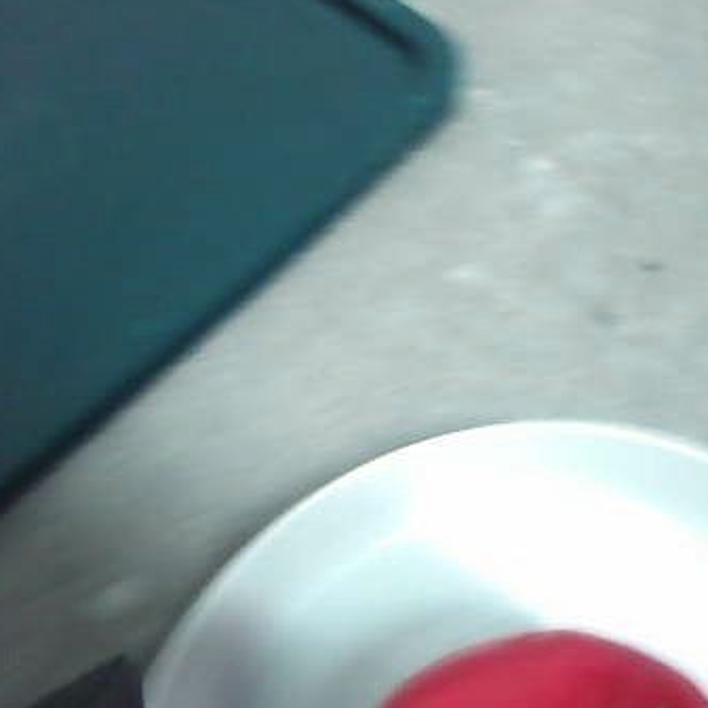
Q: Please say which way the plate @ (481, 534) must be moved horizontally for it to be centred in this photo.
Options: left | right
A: left
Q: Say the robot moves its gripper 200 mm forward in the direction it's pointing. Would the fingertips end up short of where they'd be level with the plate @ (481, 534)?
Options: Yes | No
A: No
